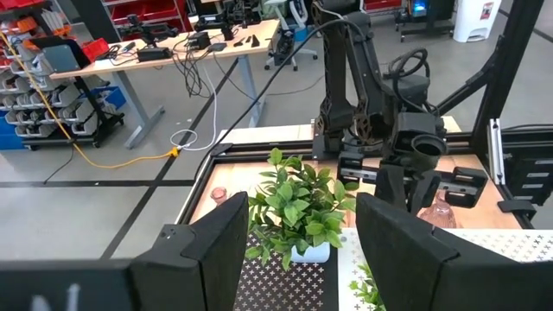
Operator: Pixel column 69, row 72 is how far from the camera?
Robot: About 7.2 ft
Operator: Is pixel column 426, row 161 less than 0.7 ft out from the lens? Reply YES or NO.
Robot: NO
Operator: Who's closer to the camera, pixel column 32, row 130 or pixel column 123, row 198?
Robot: Pixel column 123, row 198
